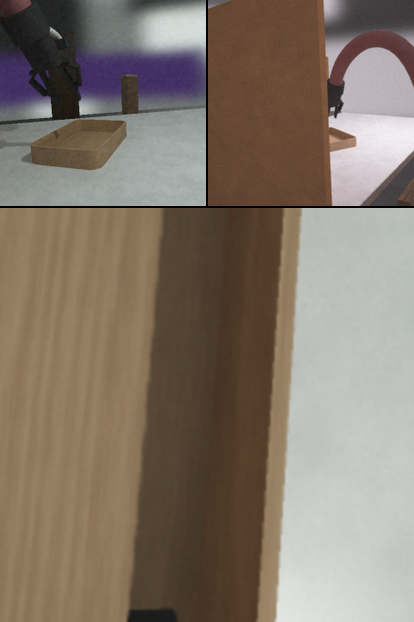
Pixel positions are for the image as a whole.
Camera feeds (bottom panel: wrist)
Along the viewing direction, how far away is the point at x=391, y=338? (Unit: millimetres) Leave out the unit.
282
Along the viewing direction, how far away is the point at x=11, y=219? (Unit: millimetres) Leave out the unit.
226
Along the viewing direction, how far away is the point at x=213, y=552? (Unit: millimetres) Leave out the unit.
243
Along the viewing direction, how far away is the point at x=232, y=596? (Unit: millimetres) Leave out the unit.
230
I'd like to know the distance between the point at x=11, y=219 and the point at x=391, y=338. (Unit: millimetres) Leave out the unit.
133
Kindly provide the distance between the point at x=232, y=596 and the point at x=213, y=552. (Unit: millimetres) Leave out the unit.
16
